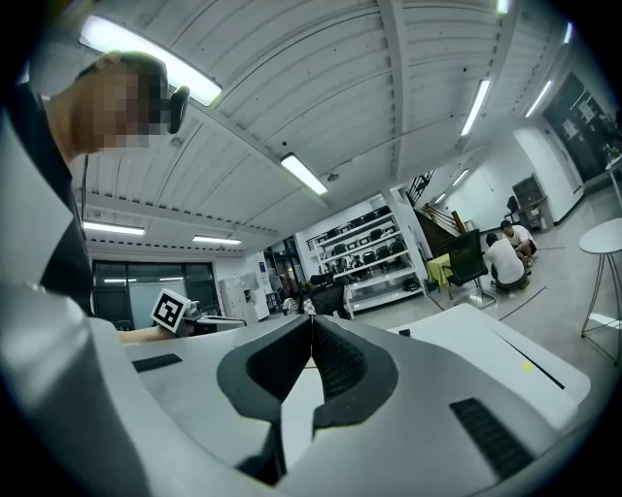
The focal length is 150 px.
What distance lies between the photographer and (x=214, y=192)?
216.8 cm

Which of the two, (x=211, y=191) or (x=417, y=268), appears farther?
(x=417, y=268)

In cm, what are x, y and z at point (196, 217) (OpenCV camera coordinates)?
(-229.0, -49.8, 249.5)

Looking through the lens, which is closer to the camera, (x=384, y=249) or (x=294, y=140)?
(x=294, y=140)

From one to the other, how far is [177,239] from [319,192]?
369.9 cm

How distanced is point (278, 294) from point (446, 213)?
6156 mm

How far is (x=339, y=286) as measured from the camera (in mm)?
1869

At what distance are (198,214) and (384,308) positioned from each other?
14.030ft

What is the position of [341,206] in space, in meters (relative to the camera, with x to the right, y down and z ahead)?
(0.803, -0.972, 3.802)

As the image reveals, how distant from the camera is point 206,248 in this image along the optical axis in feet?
13.699

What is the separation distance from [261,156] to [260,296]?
4.437 metres

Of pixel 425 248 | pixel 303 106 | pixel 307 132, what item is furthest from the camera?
pixel 425 248

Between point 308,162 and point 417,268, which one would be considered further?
point 417,268

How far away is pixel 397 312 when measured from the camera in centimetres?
235.0

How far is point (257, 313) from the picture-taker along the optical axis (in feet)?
14.934

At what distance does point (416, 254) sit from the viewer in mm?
2848

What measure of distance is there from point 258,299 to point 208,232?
2.712 m

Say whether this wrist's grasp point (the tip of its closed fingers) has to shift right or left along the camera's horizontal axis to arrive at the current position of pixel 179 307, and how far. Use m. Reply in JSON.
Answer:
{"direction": "left", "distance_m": 0.235}

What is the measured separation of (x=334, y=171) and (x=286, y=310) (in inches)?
110.91

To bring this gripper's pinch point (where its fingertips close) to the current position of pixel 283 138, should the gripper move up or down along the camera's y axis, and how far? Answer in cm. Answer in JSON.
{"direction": "up", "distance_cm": 143.2}

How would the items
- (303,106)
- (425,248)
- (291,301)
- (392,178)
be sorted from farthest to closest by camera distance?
(425,248) → (392,178) → (291,301) → (303,106)

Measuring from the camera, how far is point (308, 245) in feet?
16.417

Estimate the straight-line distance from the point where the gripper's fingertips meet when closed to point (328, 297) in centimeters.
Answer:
181.6

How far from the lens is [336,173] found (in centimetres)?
276.2

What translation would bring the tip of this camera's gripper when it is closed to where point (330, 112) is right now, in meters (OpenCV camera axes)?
(0.252, -1.692, 1.371)

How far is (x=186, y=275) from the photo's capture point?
3691 mm

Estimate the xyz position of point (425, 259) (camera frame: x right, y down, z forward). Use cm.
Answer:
(369.8, 55.0, 407.9)
